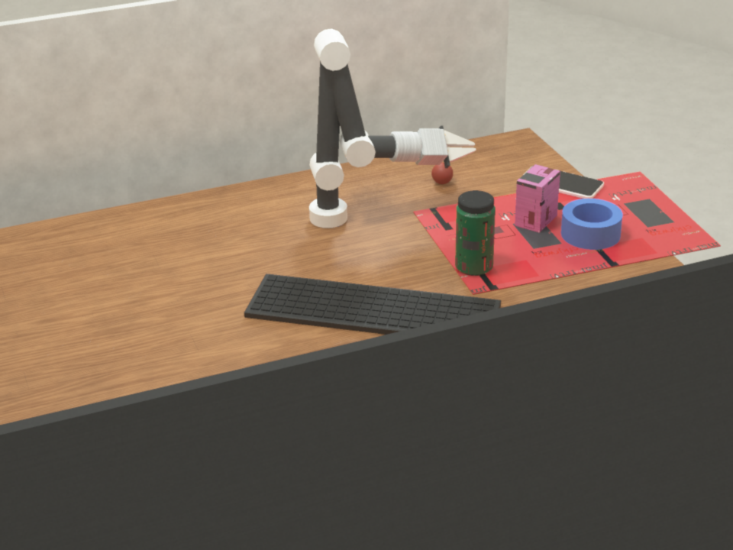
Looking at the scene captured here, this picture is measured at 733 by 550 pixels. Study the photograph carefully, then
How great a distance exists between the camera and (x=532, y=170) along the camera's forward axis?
98.60 inches

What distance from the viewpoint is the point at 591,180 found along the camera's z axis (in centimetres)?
265.9

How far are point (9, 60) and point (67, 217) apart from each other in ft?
1.07

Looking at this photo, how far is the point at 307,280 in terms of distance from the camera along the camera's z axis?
234.7 cm

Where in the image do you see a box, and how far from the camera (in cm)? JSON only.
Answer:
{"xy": [537, 198], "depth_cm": 246.5}

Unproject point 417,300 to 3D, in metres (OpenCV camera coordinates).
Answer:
(0.089, 0.045, 2.282)

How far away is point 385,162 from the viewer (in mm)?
2769

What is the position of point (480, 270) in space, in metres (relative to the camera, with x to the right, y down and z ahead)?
(0.208, -0.008, 2.363)

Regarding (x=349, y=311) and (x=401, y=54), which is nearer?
(x=349, y=311)

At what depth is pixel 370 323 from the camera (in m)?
2.23

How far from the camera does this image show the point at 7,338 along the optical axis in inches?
88.09

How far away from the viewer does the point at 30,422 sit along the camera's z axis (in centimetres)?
161.1

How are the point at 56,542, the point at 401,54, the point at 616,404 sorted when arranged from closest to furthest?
the point at 56,542 → the point at 616,404 → the point at 401,54

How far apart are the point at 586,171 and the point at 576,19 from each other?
4.757 ft

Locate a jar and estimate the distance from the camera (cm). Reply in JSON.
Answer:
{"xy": [475, 233], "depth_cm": 231.9}

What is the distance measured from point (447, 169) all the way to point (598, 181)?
1.019 feet

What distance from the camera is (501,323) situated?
1.79 metres

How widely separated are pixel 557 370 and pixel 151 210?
3.455ft

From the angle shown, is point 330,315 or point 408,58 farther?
point 408,58
